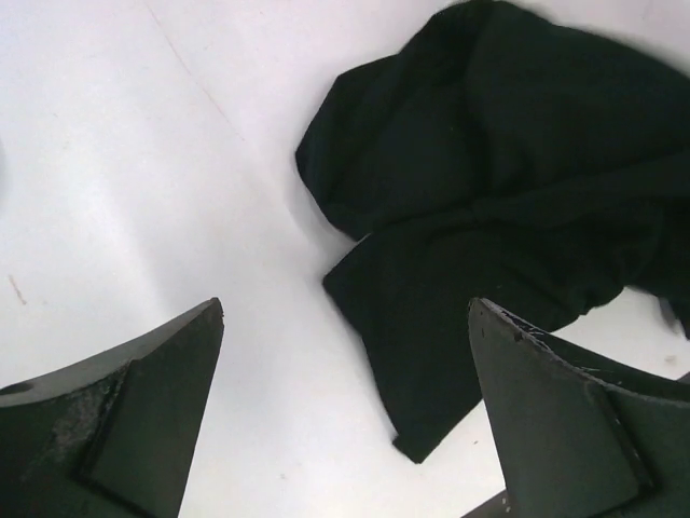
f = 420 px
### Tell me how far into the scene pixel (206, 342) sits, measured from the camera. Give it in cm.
13.2 centimeters

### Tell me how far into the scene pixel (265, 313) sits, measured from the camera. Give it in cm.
33.3 centimeters

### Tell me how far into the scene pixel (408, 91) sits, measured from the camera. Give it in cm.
34.5 centimeters

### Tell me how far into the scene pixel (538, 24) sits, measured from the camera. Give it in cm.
36.2 centimeters

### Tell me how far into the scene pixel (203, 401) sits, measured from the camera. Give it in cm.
13.0 centimeters

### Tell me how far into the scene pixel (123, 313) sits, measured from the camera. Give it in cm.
32.3 centimeters

